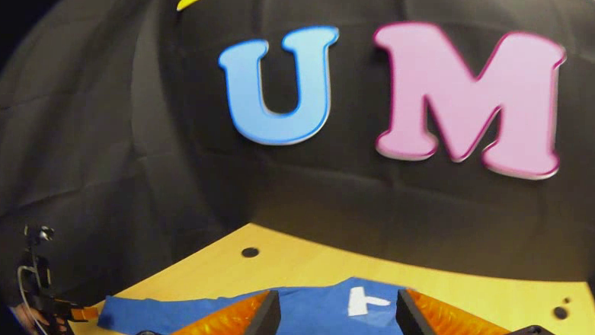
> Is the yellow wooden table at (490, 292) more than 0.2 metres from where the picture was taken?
Yes
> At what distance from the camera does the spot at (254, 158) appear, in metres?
Around 0.69 metres
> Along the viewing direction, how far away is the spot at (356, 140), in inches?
Around 20 inches
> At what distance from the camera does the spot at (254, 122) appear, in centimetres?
Around 63 centimetres
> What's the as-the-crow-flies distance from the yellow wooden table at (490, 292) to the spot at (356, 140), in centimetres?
Around 53 centimetres
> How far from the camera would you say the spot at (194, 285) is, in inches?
Around 20 inches
